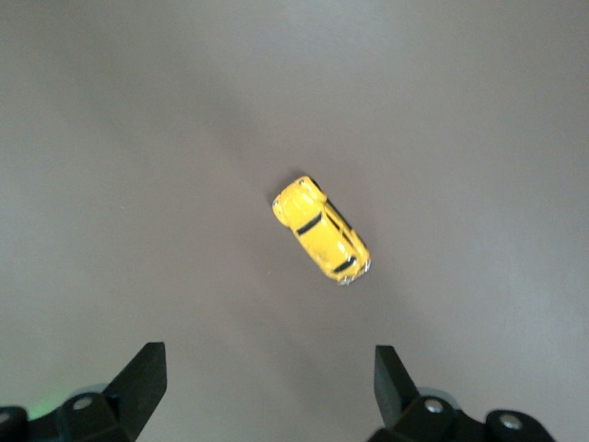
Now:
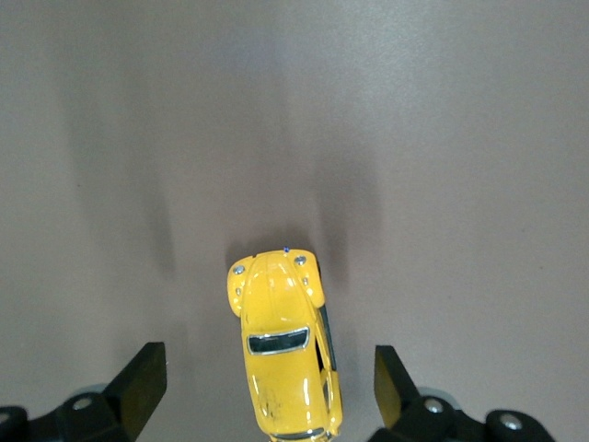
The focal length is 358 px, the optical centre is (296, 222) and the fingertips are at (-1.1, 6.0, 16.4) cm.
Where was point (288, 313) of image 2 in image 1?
[308, 210]
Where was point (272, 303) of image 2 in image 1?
[299, 209]
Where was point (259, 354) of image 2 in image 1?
[304, 235]
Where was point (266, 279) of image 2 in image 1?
[291, 200]
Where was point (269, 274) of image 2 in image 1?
[291, 197]
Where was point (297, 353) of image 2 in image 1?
[321, 224]
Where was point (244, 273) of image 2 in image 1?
[279, 203]
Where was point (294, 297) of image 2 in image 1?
[308, 202]
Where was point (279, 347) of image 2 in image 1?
[311, 226]
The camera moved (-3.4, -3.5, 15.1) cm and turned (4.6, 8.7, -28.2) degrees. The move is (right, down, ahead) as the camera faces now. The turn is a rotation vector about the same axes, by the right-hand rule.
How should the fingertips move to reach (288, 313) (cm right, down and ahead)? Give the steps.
Match in image 1: (308, 210)
Lens distortion: small
With the camera's turn undone = (308, 210) rotated by (-4.6, -8.7, 28.2) degrees = (253, 232)
Shift in y = 232 - 313 = -81 px
Pixels from centre = 232 - 222 = 10 px
Depth = (focal length * move down - pixels from centre * move ahead) / shift = (358 * (-3.5) - 10 * 15.1) / (-81) = (-1253 - 151) / (-81) = -1404 / (-81) = 17.3 cm
Right of the camera = (x - centre x) * depth / focal length = (288 - 296) * 17.3 / 358 = -0.4 cm
Down from the camera = (y - centre y) * depth / focal length = (313 - 222) * 17.3 / 358 = 4.4 cm
Offset = (right, down, depth) - fingertips = (-0.4, 4.4, 17.3) - (-1.1, 6.0, 16.4) = (0.7, -1.6, 0.9) cm
Between the fingers? maybe
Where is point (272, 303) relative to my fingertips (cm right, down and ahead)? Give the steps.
Match in image 1: (299, 209)
Lens distortion: small
With the camera's turn undone = (299, 209) rotated by (-4.6, -8.7, 28.2) degrees = (245, 226)
Shift in y = 226 - 303 = -77 px
Pixels from centre = 226 - 222 = 4 px
Depth = (focal length * move down - pixels from centre * move ahead) / shift = (358 * (-3.5) - 4 * 15.1) / (-77) = (-1253 - 60.4) / (-77) = -1313.4 / (-77) = 17.1 cm
Right of the camera = (x - centre x) * depth / focal length = (272 - 296) * 17.1 / 358 = -1.1 cm
Down from the camera = (y - centre y) * depth / focal length = (303 - 222) * 17.1 / 358 = 3.9 cm
Offset = (right, down, depth) - fingertips = (-1.1, 3.9, 17.1) - (-1.1, 6.0, 16.4) = (0.0, -2.1, 0.7) cm
Between the fingers? no
